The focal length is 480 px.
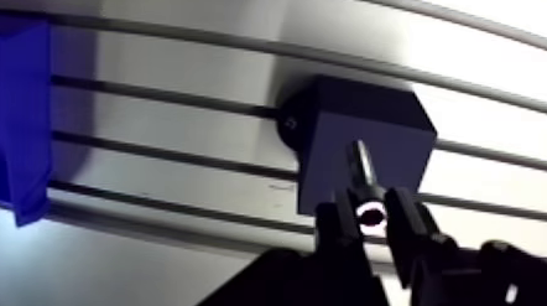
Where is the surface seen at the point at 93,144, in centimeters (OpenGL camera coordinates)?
(-15.0, 0.8, -37.6)

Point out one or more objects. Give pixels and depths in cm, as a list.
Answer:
- bolt (361, 171): 18.7 cm
- dark block (383, 128): 27.7 cm
- table (505, 72): 32.4 cm

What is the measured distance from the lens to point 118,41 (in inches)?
13.03

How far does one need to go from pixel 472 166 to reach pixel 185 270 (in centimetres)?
26.5

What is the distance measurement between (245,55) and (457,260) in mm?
243

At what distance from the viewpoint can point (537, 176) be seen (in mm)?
364

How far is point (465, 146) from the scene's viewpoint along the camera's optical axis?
1.186 ft

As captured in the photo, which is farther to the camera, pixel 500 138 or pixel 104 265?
pixel 104 265

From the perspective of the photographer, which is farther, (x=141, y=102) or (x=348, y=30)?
(x=141, y=102)

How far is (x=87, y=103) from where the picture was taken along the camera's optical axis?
35.6 cm

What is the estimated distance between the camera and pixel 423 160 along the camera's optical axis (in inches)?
11.19

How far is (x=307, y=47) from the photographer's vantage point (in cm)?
33.5

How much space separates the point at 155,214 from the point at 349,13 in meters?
0.234

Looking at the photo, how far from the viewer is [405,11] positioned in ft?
1.019

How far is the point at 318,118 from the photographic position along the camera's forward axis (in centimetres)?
27.5

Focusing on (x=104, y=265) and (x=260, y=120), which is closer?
(x=260, y=120)

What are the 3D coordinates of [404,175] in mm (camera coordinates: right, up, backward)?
(82, -14, -290)

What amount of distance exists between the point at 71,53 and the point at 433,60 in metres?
0.271
